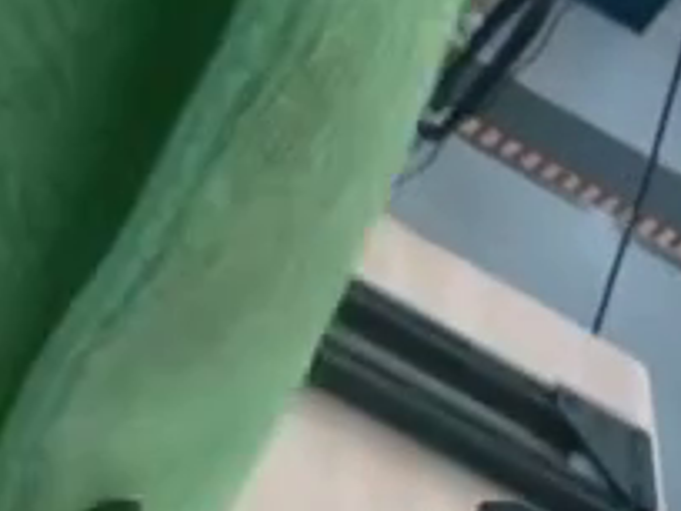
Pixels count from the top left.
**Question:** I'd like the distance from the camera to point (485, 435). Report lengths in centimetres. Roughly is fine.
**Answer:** 55 centimetres.

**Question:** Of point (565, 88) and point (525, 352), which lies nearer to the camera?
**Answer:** Point (525, 352).

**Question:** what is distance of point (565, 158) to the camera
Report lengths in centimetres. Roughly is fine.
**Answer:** 319 centimetres.

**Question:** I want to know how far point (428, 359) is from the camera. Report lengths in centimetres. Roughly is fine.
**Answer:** 57 centimetres.

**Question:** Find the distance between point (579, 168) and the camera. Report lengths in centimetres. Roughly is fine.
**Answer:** 319 centimetres.

